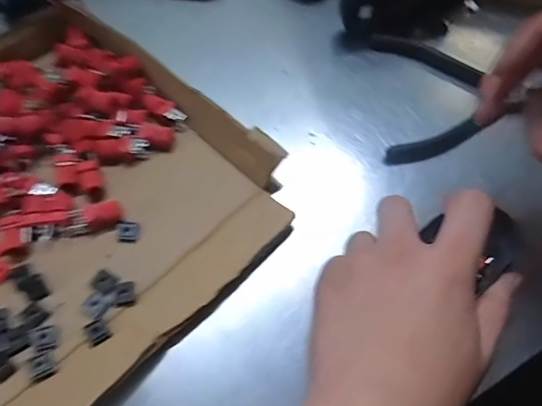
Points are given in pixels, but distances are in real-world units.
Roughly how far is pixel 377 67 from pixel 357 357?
11.97 inches

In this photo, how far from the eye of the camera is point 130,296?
265 mm

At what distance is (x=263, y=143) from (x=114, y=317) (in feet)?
0.48

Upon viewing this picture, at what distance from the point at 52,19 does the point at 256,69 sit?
19.9cm

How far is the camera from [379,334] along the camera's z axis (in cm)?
19.9

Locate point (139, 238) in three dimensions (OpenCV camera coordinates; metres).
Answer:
(-0.086, 0.023, 0.284)

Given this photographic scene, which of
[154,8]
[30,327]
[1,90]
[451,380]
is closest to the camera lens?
[451,380]

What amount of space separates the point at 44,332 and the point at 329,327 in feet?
0.55

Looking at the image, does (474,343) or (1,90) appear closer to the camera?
(474,343)

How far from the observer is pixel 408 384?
0.19 meters

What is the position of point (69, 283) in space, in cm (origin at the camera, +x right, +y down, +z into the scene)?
(-12.5, 5.0, 26.7)

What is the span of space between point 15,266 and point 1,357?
0.06 m

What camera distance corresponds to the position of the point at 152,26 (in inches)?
17.66

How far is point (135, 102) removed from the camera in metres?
0.33

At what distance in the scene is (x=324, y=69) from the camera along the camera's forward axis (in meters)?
0.44

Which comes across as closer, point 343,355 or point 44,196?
point 343,355

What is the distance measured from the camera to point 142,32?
45.1cm

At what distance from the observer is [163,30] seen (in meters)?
0.45

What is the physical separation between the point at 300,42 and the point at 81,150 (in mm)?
244

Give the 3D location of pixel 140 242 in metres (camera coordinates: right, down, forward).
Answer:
(-0.085, 0.026, 0.283)

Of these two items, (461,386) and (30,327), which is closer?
(461,386)

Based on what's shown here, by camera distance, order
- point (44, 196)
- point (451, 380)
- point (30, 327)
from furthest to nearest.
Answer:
point (44, 196), point (30, 327), point (451, 380)

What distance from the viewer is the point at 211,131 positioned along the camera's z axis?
314 mm
